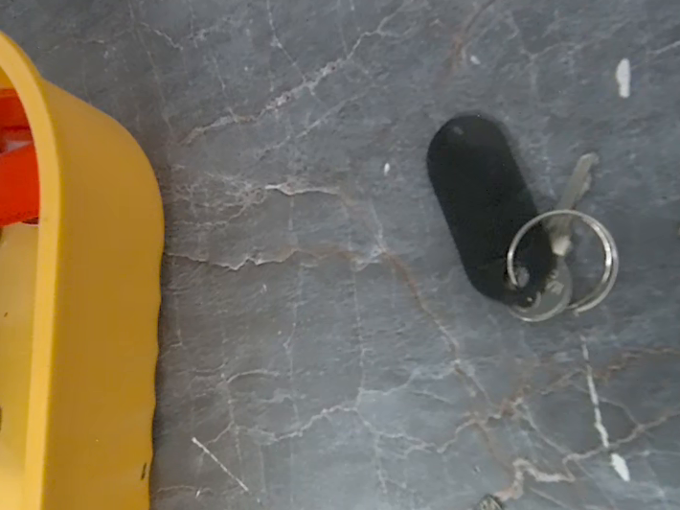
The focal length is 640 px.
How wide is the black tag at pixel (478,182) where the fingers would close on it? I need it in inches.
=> 0.9 in
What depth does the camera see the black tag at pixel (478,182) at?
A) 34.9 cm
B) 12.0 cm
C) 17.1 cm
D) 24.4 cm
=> C
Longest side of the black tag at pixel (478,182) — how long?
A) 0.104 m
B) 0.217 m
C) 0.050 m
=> C
